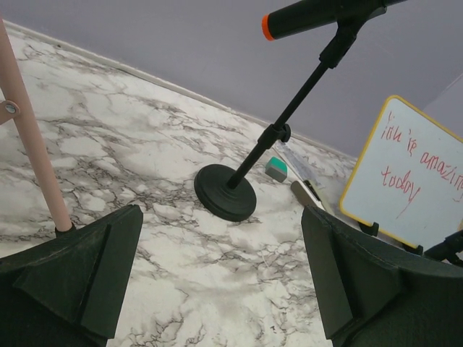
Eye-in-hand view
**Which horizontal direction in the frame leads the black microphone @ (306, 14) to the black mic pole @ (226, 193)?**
left

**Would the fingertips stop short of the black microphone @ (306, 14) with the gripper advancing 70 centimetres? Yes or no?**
no

